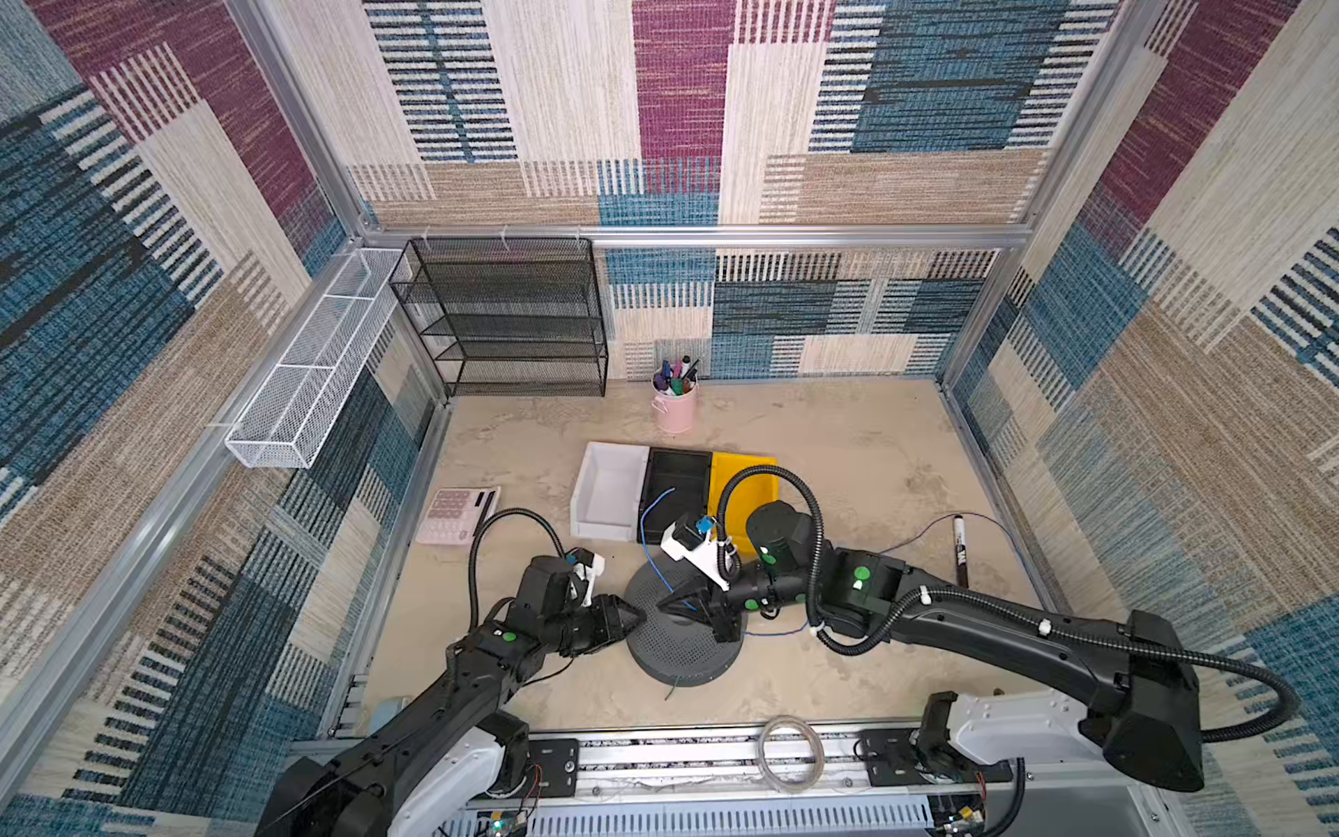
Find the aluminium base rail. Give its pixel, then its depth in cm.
(814, 783), 72.2 cm
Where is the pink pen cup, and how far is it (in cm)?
(678, 414), 110.4 cm
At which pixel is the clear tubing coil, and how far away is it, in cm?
(783, 786), 70.9 cm
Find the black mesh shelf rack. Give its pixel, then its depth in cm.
(501, 317), 112.8 cm
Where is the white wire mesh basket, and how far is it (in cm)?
(286, 424), 71.2 cm
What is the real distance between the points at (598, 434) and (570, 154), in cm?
54.1
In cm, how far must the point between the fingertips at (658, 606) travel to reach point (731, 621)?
10.7
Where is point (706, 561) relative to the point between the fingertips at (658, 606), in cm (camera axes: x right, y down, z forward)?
5.6, -7.3, -6.9
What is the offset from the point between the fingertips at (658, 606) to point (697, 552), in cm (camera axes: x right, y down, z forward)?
4.5, -8.4, -7.1
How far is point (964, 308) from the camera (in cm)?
114.7
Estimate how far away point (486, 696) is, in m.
0.56
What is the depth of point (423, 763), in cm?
48.1
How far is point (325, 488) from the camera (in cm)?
85.4
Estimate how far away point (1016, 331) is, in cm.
104.1
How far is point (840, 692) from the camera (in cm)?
81.3
